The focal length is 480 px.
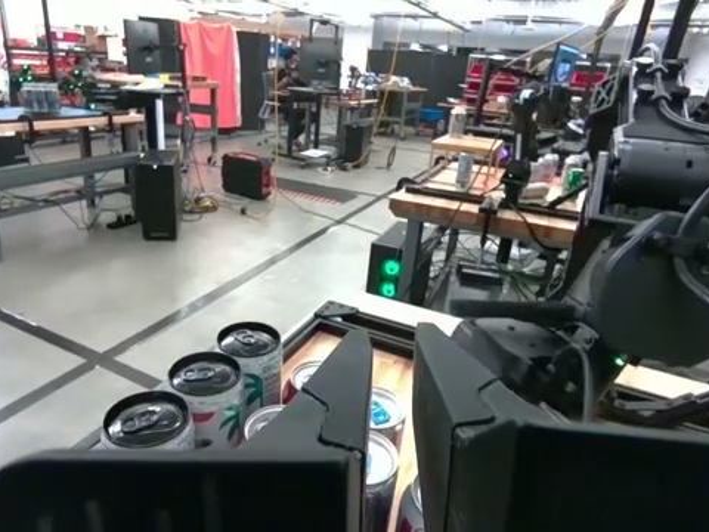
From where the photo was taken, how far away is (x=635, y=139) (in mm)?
343

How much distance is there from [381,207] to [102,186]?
2586 mm

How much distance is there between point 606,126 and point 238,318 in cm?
232.4

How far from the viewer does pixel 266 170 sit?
15.796 feet

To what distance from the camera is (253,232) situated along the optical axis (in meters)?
3.90

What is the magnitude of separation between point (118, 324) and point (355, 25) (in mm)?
4538

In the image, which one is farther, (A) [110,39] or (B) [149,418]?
(A) [110,39]

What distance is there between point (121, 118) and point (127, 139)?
1.135 ft

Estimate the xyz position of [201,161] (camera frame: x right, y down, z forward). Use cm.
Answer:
(-180.0, -122.0, 552.0)

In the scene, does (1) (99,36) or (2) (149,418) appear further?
(1) (99,36)

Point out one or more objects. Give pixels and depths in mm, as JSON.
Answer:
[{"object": "red cloth", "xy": [211, 67], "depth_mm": 4966}]

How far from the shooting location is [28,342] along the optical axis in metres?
2.19

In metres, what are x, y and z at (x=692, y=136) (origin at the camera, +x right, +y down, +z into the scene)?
(0.233, -0.089, 0.342)

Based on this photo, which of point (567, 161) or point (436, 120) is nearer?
point (567, 161)

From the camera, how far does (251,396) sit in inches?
14.78

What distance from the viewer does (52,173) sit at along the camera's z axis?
3250mm

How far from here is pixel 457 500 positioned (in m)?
0.08

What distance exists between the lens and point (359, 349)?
92 mm
